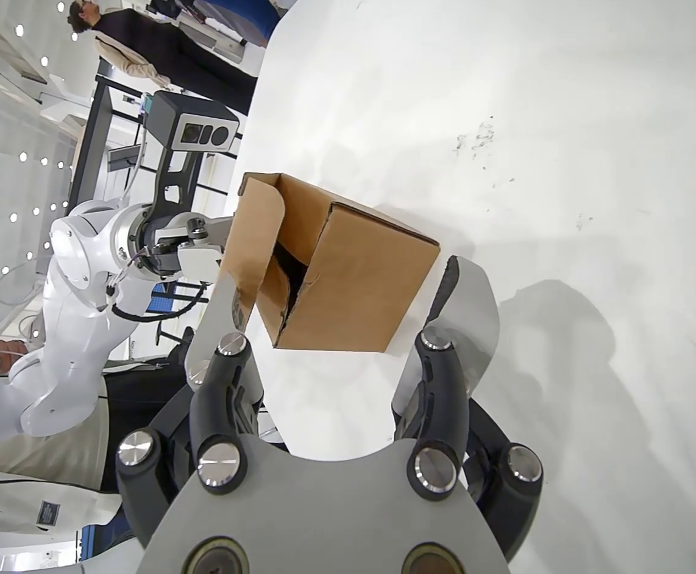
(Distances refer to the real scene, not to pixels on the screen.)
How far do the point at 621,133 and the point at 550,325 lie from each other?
84mm

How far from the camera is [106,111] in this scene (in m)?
1.045

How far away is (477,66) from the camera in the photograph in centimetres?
16.7

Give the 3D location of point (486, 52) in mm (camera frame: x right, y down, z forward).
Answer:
(84, -143, 162)

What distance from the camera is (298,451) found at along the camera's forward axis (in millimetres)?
268

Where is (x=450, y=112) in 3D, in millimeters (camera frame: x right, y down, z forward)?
(65, -113, 180)

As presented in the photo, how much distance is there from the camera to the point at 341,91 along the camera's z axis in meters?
0.298

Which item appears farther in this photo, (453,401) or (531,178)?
(531,178)

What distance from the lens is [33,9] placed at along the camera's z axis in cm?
270.9

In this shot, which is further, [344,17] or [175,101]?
[344,17]

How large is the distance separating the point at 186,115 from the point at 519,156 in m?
0.217

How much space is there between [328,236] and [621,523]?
6.05 inches

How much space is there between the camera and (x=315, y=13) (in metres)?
0.398

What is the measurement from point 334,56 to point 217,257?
12.27 inches

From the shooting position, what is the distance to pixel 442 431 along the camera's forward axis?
6.7 cm

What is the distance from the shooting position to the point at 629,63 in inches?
4.16

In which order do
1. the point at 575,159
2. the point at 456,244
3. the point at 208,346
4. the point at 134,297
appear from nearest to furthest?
the point at 208,346
the point at 575,159
the point at 456,244
the point at 134,297
